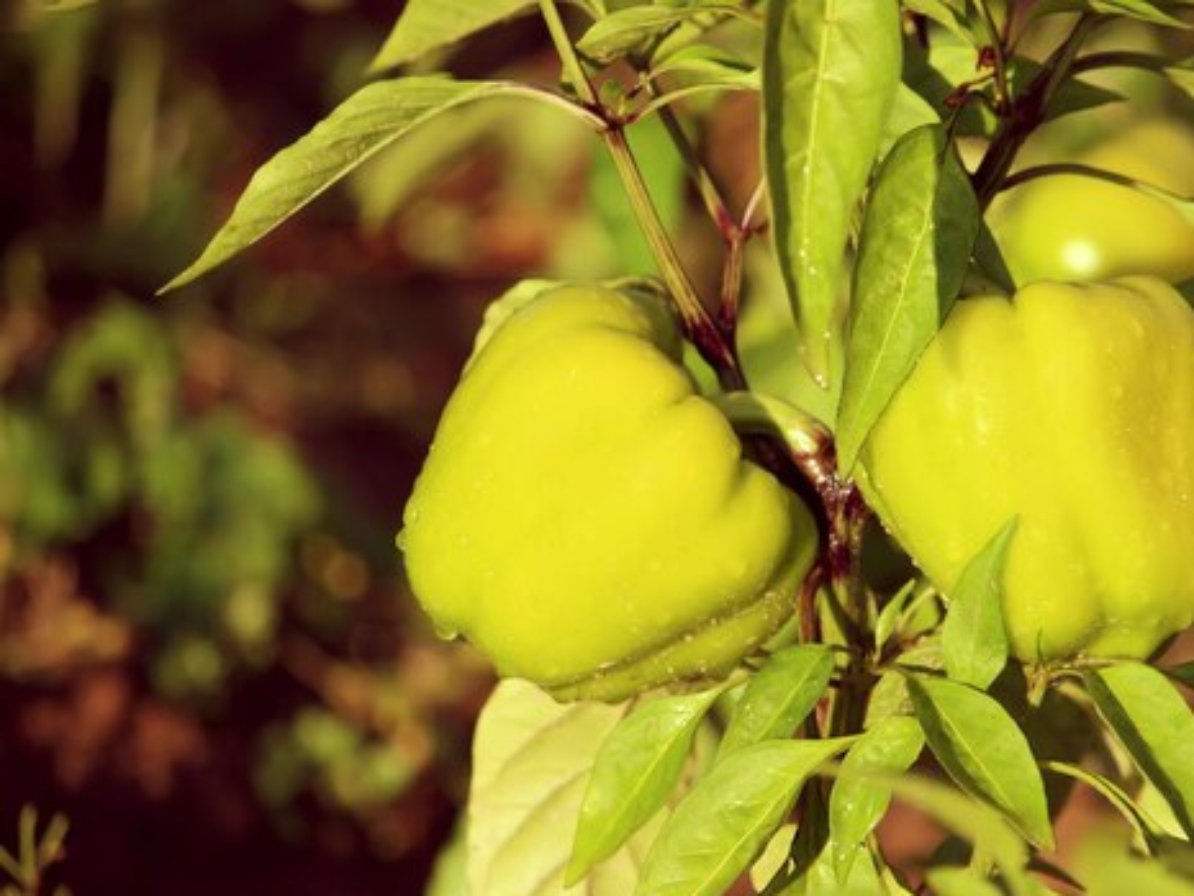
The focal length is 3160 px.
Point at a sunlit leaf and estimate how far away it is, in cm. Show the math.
Pixel: (337, 155)
Edge pixels: (163, 288), (517, 83)
Size in pixels = sqrt((517 - 163)**2 + (288 - 83)**2) = 409 px
Real size ~ 8.2 cm
Distance = focal length * real size / size in pixels = 3160 * 8.2 / 409 = 63.4 cm
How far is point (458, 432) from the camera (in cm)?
64.7
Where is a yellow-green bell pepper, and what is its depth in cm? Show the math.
Pixel: (597, 507)
Edge pixels: (494, 337), (704, 676)
Size in pixels = sqrt((704 - 494)**2 + (676 - 337)**2) = 399 px
Real size ~ 8.0 cm
Distance = focal length * real size / size in pixels = 3160 * 8.0 / 399 = 63.4 cm
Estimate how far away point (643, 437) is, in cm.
62.9
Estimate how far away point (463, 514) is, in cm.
64.0
